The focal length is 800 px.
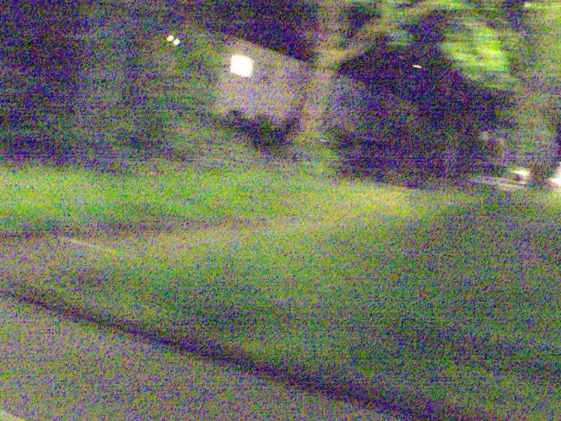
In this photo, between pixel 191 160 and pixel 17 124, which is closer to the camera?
pixel 17 124

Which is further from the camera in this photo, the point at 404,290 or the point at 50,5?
the point at 50,5

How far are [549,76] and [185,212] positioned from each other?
283 inches

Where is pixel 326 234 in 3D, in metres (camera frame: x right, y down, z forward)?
(0.52, 0.25, 8.66)

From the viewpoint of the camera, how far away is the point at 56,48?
1725 centimetres

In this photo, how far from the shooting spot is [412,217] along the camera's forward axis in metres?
9.51

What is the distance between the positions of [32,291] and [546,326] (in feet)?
14.9

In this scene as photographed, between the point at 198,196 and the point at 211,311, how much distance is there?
8550mm

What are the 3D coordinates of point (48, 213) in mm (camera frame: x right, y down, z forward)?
(-3206, 37, 11673)

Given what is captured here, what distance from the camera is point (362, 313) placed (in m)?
6.39

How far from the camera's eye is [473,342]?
5.82m

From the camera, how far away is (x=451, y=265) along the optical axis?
25.3 ft

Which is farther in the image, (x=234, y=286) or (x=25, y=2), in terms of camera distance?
(x=25, y=2)

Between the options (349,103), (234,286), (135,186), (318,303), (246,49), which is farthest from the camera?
(349,103)

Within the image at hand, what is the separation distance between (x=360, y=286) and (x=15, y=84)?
445 inches

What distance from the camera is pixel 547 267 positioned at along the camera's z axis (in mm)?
7296

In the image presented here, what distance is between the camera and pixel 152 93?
17.2m

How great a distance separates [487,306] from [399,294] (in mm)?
783

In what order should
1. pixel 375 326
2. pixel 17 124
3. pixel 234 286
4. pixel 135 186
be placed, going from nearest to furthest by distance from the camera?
pixel 375 326 < pixel 234 286 < pixel 135 186 < pixel 17 124

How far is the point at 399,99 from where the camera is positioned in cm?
6286

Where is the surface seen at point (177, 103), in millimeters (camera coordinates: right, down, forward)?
(-2285, -2358, 18613)

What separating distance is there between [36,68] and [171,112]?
9.54ft

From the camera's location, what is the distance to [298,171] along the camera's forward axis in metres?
16.8
